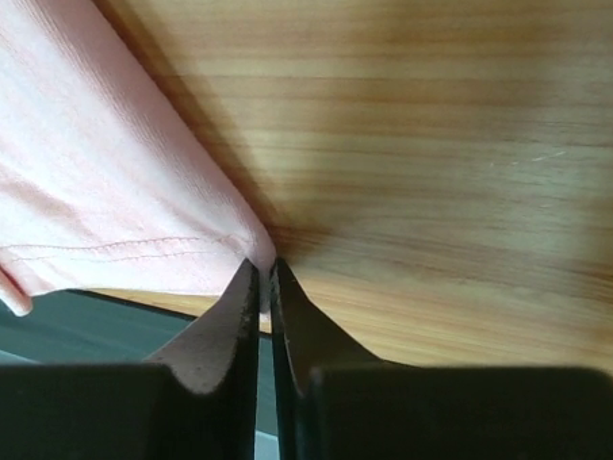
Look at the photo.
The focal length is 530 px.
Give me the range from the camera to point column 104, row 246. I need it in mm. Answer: Around 166mm.
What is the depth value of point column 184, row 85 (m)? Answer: Point column 184, row 85 sits about 0.103m away.
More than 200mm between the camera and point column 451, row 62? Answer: nope
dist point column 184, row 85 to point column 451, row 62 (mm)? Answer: roughly 52mm
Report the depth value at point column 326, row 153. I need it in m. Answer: Around 0.108m.
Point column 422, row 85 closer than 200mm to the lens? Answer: yep
